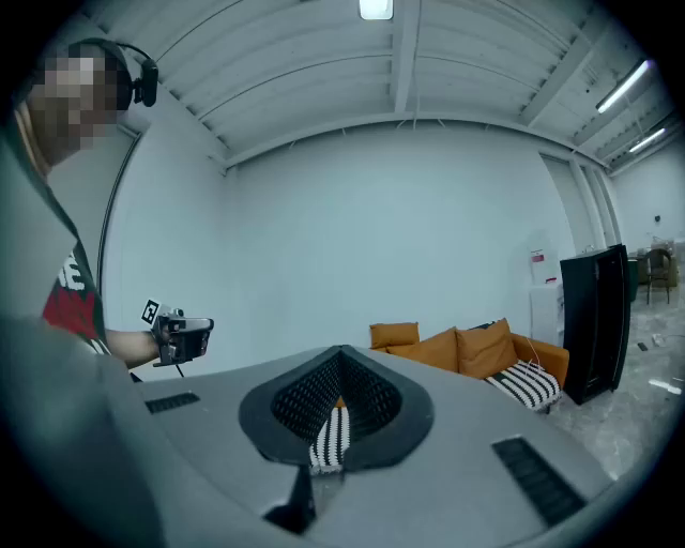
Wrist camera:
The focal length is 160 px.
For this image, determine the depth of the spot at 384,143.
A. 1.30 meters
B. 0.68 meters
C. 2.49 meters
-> A.
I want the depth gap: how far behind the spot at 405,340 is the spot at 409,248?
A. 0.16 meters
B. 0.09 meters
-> A.
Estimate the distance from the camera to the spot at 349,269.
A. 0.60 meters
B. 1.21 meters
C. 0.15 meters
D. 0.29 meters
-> B.
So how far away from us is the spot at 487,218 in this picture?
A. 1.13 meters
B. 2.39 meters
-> A.
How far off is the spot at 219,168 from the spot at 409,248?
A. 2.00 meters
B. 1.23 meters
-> A.
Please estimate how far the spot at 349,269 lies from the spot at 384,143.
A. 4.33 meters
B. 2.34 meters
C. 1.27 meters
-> C.
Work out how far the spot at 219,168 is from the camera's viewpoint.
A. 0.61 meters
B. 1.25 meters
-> B.
